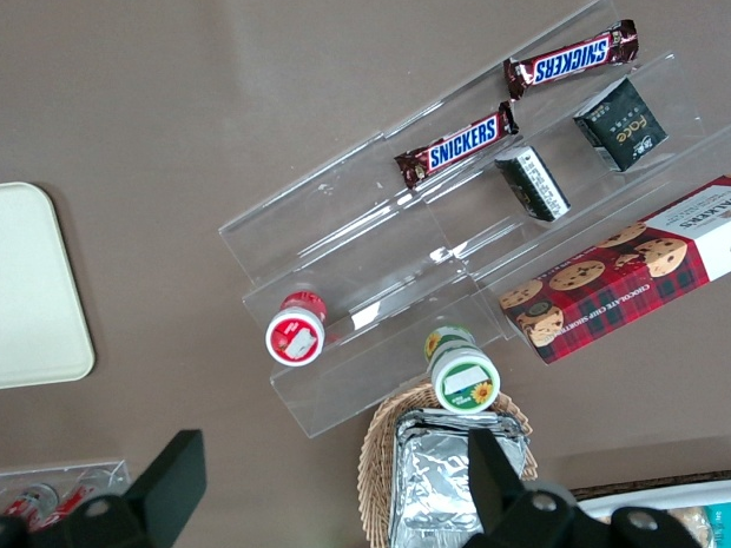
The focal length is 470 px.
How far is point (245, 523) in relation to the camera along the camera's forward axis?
0.68m

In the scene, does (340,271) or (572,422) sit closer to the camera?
(340,271)

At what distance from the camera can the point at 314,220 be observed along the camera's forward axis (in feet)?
1.86

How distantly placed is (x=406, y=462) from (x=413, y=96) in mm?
433

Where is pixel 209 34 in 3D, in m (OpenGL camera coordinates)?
(-0.174, 0.267, -0.526)

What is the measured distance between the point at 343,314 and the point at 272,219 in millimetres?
146

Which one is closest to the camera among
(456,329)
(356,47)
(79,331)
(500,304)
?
(456,329)

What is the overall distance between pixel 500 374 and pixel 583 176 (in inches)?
10.68

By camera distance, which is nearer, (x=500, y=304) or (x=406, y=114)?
(x=500, y=304)

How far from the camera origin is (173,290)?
23.26 inches

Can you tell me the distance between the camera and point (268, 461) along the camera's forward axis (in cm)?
65.1

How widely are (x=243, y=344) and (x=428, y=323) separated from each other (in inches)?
10.95

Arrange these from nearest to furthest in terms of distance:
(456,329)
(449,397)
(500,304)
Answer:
(449,397) → (456,329) → (500,304)

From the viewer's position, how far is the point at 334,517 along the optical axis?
0.67 m

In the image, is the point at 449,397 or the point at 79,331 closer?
the point at 449,397

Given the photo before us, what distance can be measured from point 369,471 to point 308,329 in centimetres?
29.3

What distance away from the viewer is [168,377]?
62.1cm

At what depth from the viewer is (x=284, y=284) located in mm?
561

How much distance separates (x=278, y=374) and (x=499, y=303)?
242mm

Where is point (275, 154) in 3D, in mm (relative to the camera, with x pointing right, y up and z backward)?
(-107, 141, -554)

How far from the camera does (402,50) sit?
0.53m

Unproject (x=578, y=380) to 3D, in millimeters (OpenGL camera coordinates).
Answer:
(283, -141, -622)

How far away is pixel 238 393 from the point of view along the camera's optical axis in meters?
0.62
